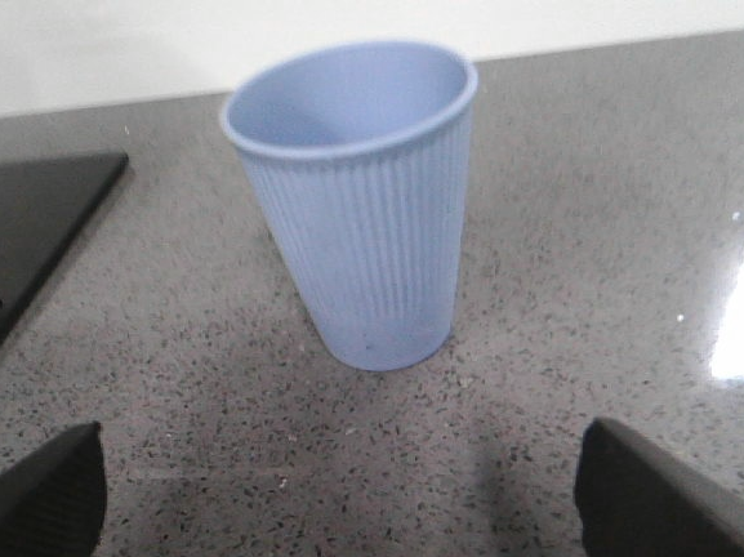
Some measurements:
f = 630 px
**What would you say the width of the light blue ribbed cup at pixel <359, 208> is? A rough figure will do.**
about 72 millimeters

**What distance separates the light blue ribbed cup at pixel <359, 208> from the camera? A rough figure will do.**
about 187 millimeters

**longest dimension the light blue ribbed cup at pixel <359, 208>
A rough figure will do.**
about 116 millimeters

